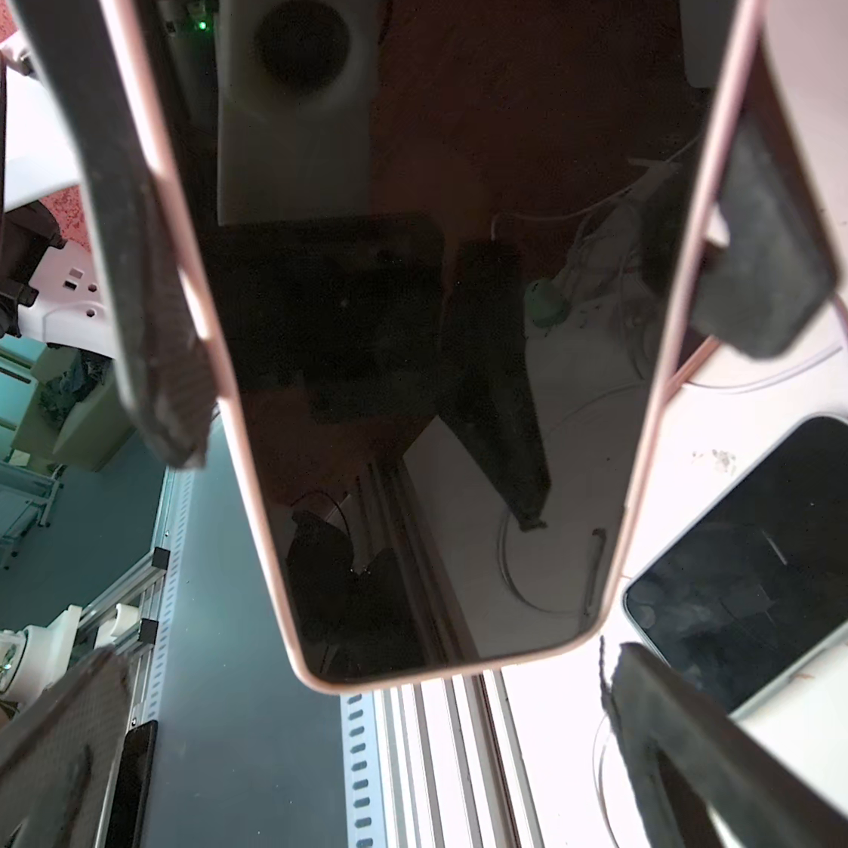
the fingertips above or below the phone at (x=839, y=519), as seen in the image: below
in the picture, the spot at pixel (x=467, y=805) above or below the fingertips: below
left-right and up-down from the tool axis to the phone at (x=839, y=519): right 234 mm, then down 77 mm
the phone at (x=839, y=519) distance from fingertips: 280 mm
